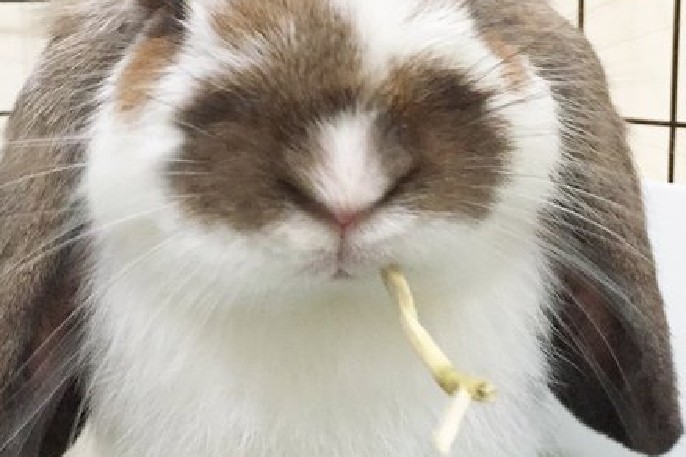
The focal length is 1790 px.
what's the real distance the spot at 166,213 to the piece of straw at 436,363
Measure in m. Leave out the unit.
0.062

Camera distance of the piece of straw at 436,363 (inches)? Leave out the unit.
13.8

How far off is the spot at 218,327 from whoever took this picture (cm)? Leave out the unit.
38.8

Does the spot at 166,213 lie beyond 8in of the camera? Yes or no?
Yes.

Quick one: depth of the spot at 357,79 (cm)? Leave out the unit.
34.3

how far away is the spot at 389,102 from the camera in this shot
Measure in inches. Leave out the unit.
13.5

